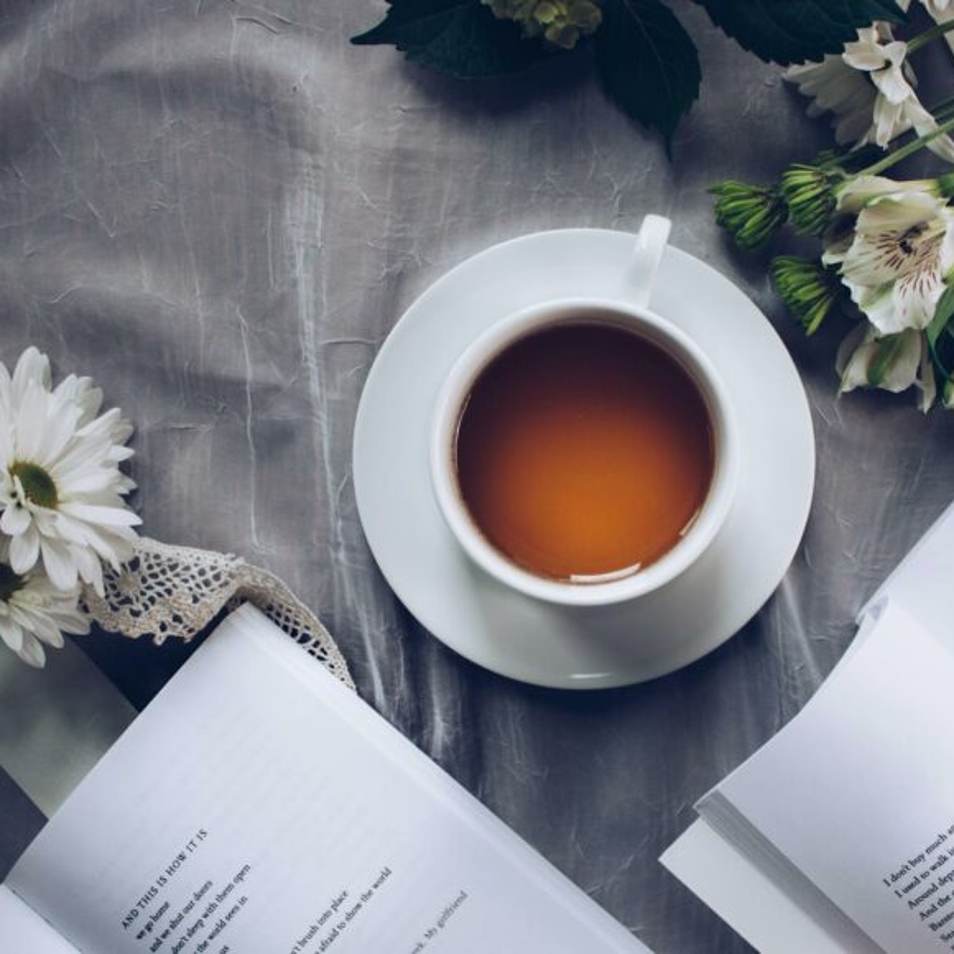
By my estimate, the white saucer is 0.434 metres from the camera.
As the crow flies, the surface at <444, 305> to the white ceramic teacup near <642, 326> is 0.067 metres.
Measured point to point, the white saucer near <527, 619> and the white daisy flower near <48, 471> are 0.152 metres apart.
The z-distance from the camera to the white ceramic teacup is 0.407 metres.
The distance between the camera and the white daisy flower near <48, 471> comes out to 0.409 metres.
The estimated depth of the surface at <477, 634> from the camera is 0.434 metres.
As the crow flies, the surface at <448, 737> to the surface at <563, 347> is 0.134 metres.
